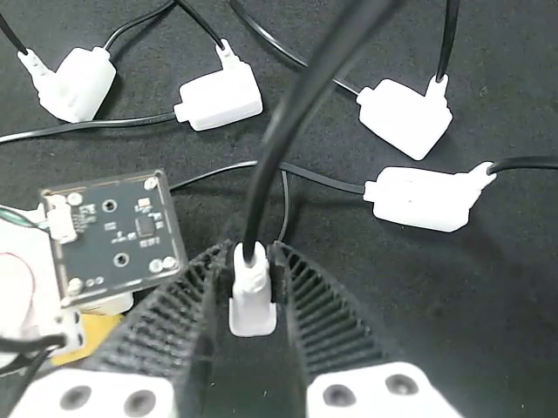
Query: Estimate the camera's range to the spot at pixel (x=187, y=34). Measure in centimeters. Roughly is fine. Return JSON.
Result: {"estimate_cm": 29}
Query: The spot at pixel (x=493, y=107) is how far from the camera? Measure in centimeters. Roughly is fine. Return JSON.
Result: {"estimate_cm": 25}
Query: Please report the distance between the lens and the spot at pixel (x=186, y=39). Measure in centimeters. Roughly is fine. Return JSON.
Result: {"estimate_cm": 29}
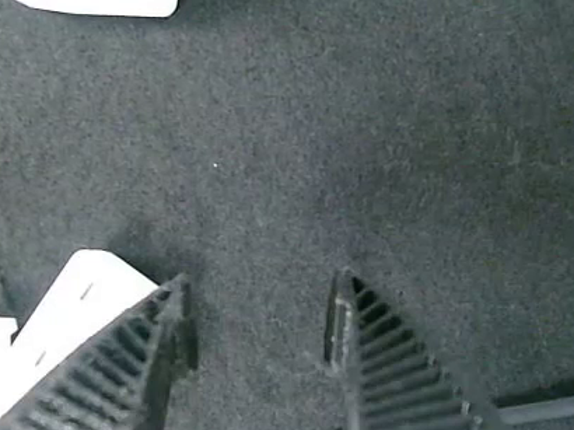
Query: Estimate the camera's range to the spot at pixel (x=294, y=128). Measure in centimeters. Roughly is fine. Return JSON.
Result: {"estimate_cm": 17}
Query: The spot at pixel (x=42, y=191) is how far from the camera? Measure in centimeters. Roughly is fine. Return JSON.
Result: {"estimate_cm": 18}
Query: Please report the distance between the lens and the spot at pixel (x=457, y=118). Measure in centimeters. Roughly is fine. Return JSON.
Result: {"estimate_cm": 16}
